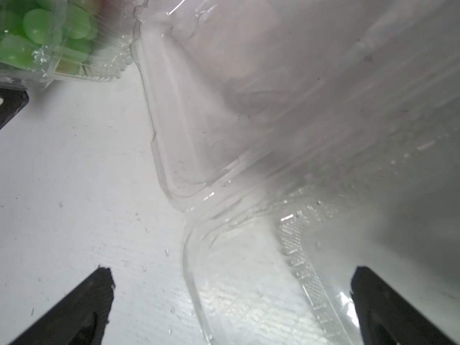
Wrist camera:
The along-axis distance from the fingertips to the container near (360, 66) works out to 5.6 cm.
